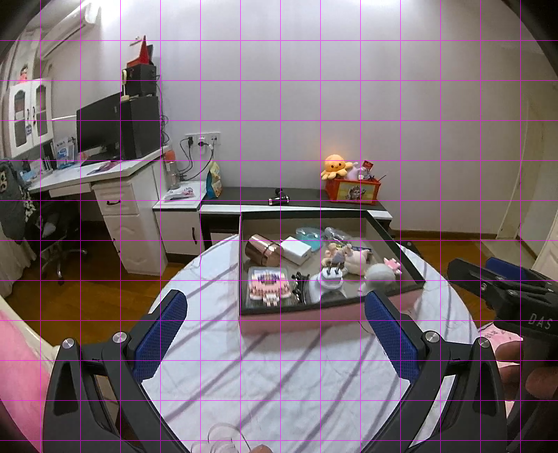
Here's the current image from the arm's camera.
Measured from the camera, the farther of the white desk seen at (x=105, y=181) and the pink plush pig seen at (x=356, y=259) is the white desk.
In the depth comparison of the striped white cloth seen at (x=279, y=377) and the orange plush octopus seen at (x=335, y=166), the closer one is the striped white cloth.
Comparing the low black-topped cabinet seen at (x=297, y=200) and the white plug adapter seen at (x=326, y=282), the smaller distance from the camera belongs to the white plug adapter.
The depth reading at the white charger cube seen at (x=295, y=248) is 0.381 m.
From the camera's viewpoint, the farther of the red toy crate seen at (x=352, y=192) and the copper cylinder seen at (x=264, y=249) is the red toy crate.
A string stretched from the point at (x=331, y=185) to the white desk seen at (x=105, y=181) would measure 1.353 m.
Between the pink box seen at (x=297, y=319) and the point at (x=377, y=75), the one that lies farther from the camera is the point at (x=377, y=75).
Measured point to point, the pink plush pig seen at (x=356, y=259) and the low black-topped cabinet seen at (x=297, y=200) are 1.008 m apart.
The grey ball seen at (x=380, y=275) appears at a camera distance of 0.273 m.
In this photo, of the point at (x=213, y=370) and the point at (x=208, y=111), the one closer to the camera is the point at (x=213, y=370).
